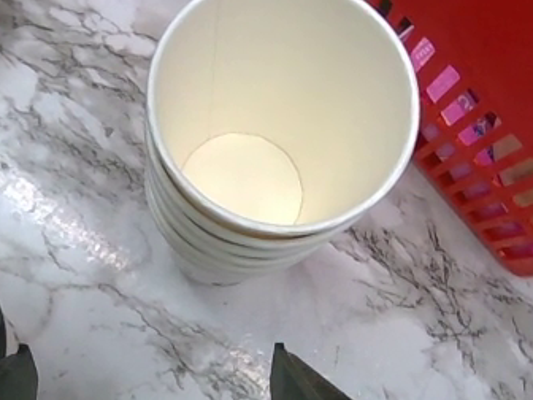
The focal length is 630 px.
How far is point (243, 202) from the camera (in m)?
0.299
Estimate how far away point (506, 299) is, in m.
0.393
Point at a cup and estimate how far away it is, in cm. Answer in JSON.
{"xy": [284, 103], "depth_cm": 26.6}
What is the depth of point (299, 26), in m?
0.220
